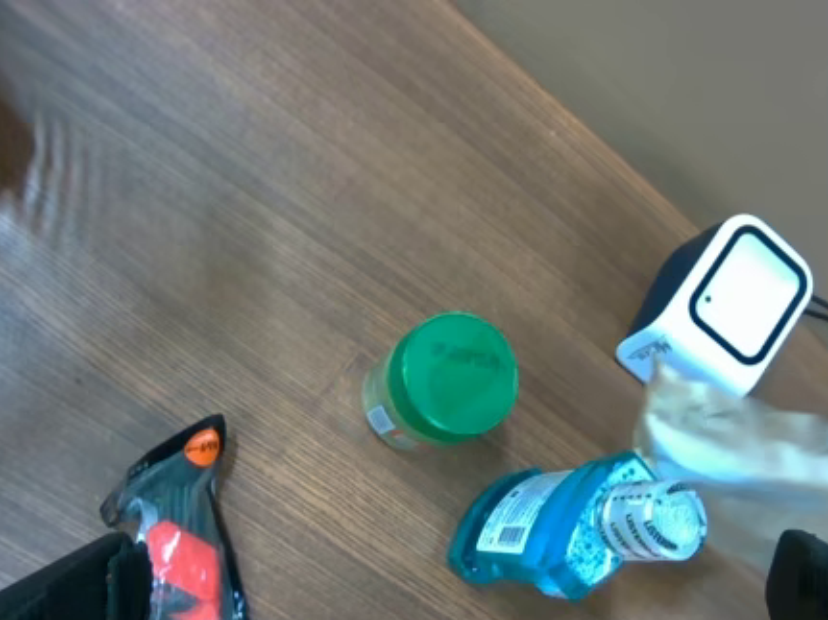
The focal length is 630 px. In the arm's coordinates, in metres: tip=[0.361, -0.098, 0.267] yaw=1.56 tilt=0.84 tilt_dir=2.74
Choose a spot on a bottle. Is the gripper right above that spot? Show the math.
Bottle: pixel (554, 528)
Spot straight below the gripper: (250, 547)
Error right in the image ~ 0.117 m
Error up in the image ~ 0.011 m
Image right, in the arm's axes = (cos(yaw), sin(yaw)) = (cos(1.56), sin(1.56)) = (0.011, 1.000)
Image up, in the arm's axes = (-sin(yaw), cos(yaw)) = (-1.000, 0.011)
Move = error right * image right + error up * image up = 0.117 * (0.011, 1.000) + 0.011 * (-1.000, 0.011) = (-0.010, 0.117) m
Goal = tip + move = (0.361, -0.098) + (-0.010, 0.117) = (0.351, 0.019) m
Length of the move = sqrt((-0.010)**2 + 0.117**2) = 0.117 m
Lined up (within 0.02 m)? 0.117 >= 0.02, so no
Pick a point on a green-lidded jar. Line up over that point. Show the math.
Green-lidded jar: pixel (442, 382)
Spot straight below the gripper: (250, 547)
Error right in the image ~ 0.077 m
Error up in the image ~ 0.083 m
Image right, in the arm's axes = (cos(yaw), sin(yaw)) = (cos(1.56), sin(1.56)) = (0.011, 1.000)
Image up, in the arm's axes = (-sin(yaw), cos(yaw)) = (-1.000, 0.011)
Move = error right * image right + error up * image up = 0.077 * (0.011, 1.000) + 0.083 * (-1.000, 0.011) = (-0.082, 0.078) m
Goal = tip + move = (0.361, -0.098) + (-0.082, 0.078) = (0.279, -0.020) m
Length of the move = sqrt((-0.082)**2 + 0.078**2) = 0.113 m
Already lined up (within 0.02 m)? 0.113 >= 0.02, so no
